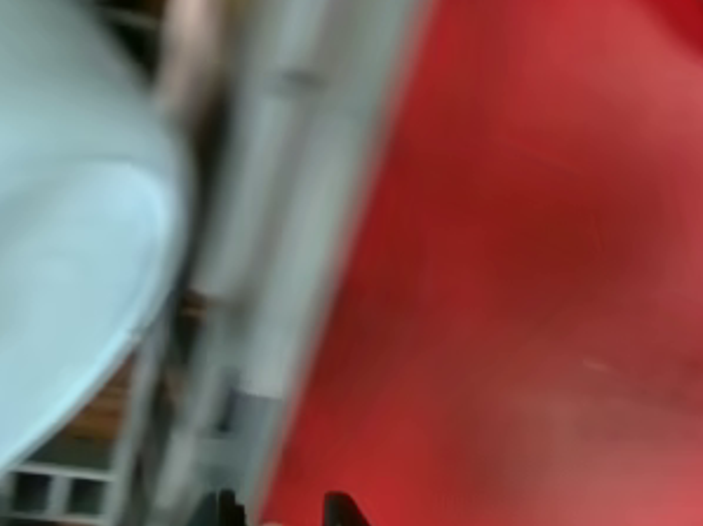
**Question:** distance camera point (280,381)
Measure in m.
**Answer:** 0.145 m.

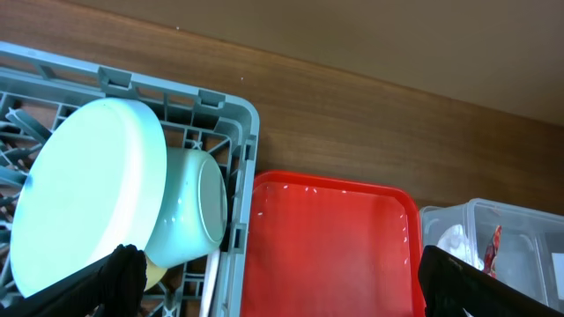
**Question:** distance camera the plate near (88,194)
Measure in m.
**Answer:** 0.215 m.

